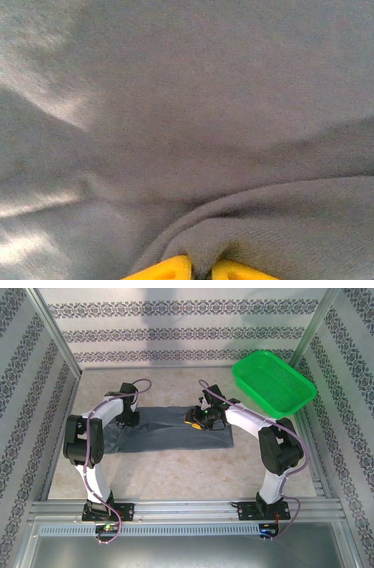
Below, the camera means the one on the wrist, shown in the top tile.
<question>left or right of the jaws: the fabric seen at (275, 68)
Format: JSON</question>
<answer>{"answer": "right"}</answer>
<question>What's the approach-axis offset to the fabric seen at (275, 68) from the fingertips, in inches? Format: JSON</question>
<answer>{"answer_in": 1.5}</answer>
